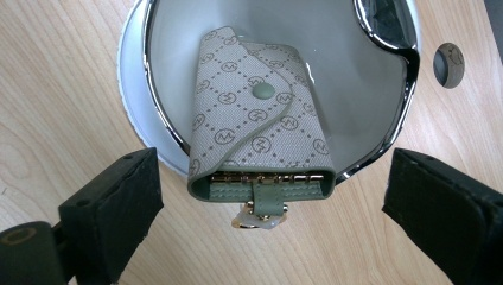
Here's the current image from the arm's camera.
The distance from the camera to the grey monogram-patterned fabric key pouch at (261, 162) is 105 mm.
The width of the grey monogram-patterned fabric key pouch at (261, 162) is 59 mm.
